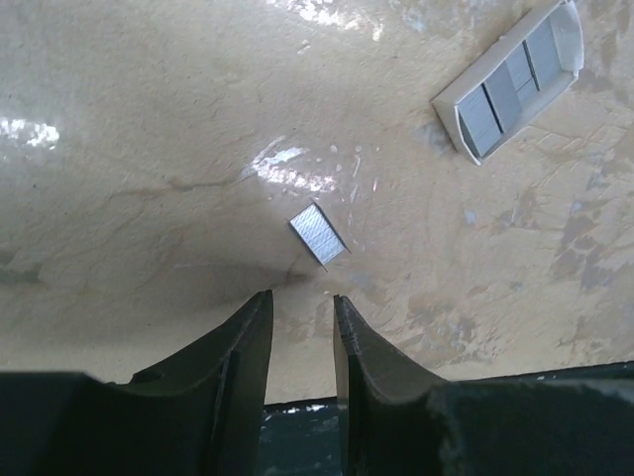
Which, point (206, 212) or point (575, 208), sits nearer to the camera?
point (206, 212)

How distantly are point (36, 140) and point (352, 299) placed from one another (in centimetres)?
13.0

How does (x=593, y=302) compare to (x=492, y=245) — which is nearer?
(x=492, y=245)

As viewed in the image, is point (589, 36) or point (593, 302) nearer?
point (589, 36)

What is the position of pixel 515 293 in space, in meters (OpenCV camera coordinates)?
(0.113, 0.030, 0.225)

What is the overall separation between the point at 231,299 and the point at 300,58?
9.2cm

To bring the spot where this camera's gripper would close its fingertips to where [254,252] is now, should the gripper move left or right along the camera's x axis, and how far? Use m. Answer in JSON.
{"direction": "left", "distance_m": 0.018}

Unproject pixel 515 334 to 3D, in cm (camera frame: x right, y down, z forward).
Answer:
(12.3, 6.0, 24.6)

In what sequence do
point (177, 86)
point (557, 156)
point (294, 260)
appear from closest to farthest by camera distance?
point (177, 86) < point (294, 260) < point (557, 156)

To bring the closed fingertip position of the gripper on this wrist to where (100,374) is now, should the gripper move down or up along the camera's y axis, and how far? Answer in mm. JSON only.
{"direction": "down", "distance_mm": 26}

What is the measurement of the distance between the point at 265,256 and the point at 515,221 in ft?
0.430

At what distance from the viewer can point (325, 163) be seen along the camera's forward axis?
0.468ft

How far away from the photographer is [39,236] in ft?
0.384

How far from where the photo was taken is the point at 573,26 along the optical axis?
0.143 meters

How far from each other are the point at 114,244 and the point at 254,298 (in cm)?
4.9

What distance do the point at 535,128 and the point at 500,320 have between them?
0.379 ft

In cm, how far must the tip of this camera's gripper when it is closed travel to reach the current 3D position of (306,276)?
1.7

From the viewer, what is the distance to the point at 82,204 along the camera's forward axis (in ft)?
0.386

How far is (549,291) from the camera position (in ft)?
0.784

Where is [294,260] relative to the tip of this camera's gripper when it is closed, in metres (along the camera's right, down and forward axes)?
(-0.003, -0.017, 0.008)

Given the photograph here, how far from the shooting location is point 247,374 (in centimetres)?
9.4

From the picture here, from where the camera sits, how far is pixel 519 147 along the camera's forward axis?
0.176 meters

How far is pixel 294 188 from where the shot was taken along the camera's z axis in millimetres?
143

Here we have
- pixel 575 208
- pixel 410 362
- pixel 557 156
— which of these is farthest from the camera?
pixel 575 208

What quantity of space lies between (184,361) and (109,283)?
0.066 meters

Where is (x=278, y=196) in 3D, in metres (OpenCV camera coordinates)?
(-0.016, -0.016, 0.142)

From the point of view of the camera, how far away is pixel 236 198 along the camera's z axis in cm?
13.6
